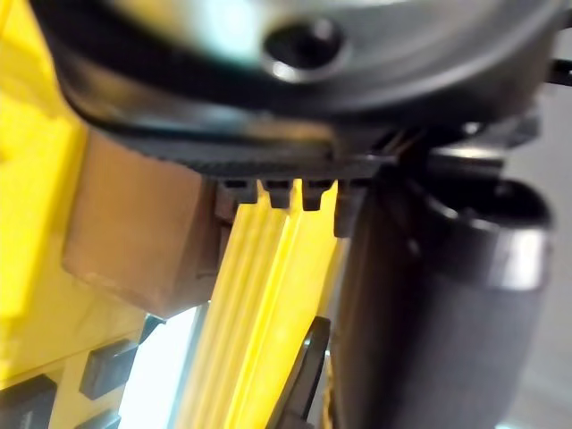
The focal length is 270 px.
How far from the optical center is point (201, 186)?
1.437ft

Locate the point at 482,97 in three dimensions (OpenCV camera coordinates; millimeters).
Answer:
(31, -22, 44)

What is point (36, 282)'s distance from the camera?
546 millimetres

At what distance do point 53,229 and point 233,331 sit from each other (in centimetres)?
55.9

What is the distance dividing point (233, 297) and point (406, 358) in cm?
17.3

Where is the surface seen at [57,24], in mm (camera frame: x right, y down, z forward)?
(-36, -31, 39)

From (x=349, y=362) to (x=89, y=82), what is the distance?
3.02 inches

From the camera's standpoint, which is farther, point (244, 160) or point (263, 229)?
point (263, 229)

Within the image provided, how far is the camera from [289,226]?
198 mm

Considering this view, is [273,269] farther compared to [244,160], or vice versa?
[273,269]

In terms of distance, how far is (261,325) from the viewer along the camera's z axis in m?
0.21

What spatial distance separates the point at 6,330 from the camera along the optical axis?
514 mm

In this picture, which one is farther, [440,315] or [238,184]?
[238,184]

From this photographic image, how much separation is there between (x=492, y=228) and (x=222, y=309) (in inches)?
7.93

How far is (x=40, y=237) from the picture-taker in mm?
524

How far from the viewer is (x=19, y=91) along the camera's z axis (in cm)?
42.2

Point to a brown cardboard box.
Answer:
(134, 232)

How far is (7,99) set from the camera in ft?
1.36
